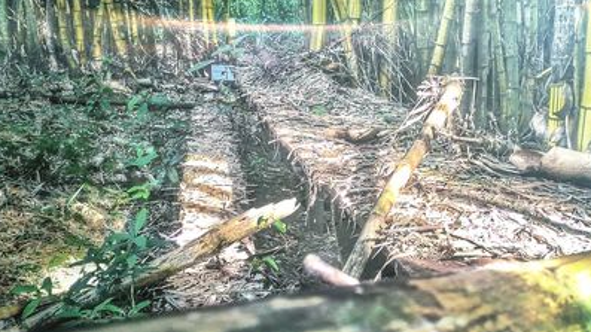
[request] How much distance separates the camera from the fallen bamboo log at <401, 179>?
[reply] 3.86 m
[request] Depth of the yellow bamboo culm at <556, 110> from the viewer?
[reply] 4.73 m
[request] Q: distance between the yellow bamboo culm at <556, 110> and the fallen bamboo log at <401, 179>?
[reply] 1.38 m
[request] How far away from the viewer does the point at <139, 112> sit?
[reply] 5.61 m
